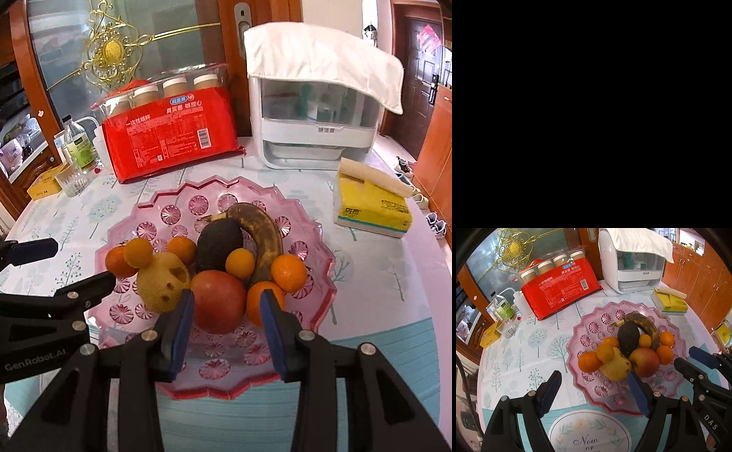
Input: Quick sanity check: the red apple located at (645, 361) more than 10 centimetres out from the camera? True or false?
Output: True
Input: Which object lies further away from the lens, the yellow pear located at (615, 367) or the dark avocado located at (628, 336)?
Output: dark avocado
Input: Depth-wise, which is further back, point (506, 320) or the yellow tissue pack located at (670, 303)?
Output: point (506, 320)
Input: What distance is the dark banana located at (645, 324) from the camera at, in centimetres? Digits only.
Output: 23.9
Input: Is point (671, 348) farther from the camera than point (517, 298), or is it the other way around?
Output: point (517, 298)
